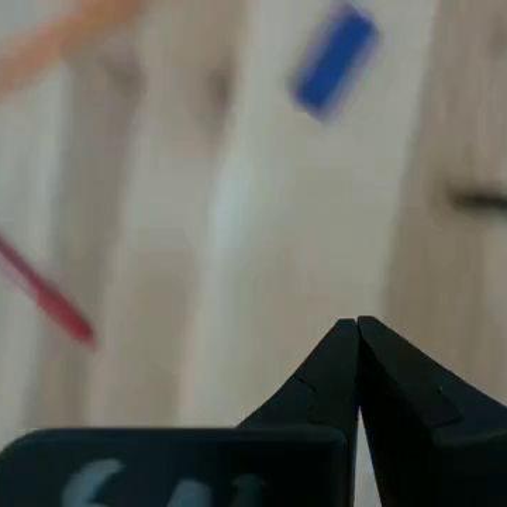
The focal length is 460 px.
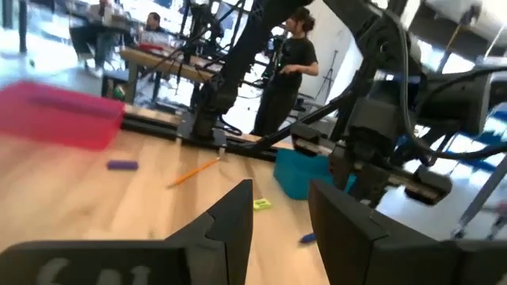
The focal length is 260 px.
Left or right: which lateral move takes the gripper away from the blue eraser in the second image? Right.
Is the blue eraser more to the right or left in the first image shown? Right.
